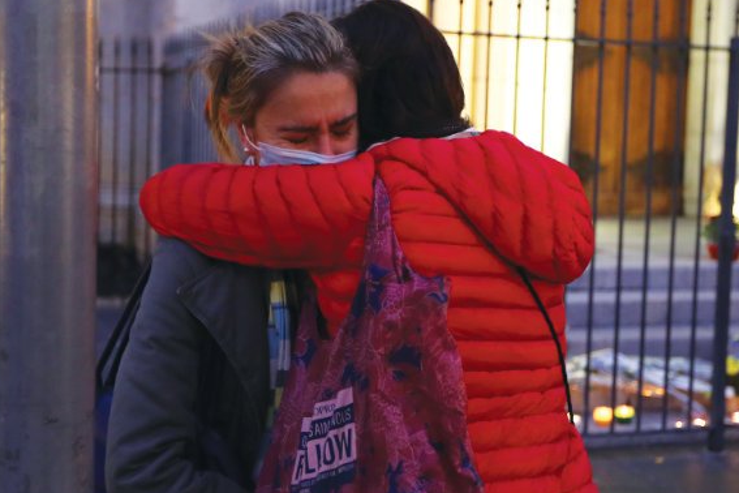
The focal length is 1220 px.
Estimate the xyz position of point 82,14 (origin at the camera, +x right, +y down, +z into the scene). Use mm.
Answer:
(-377, -305, 1584)

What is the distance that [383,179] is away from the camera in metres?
1.69

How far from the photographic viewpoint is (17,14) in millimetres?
1535

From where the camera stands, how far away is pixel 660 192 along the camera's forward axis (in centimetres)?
1257

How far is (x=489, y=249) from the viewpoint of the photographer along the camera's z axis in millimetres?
1726

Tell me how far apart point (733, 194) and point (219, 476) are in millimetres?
5222

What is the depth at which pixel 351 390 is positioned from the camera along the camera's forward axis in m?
1.62

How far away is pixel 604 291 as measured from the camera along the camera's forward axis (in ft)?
28.9

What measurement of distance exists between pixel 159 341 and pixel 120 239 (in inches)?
454

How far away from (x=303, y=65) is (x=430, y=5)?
4.28 metres

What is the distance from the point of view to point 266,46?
1.79 meters

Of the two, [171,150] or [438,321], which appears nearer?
[438,321]

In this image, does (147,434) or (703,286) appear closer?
(147,434)

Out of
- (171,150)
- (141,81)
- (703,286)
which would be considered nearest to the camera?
(703,286)

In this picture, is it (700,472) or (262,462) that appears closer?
(262,462)

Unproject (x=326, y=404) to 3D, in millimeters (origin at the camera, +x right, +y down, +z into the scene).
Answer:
(-58, 215, 1645)

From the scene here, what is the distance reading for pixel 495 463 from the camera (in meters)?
1.71

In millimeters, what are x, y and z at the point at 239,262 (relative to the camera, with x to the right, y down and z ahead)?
(-185, 23, 1714)

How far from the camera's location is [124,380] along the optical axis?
1747 millimetres

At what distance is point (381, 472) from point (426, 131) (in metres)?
0.56

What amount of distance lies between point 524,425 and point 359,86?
0.58 metres

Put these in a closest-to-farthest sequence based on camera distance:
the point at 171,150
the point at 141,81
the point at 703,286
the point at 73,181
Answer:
the point at 73,181 < the point at 703,286 < the point at 171,150 < the point at 141,81

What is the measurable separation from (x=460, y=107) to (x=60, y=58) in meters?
0.67
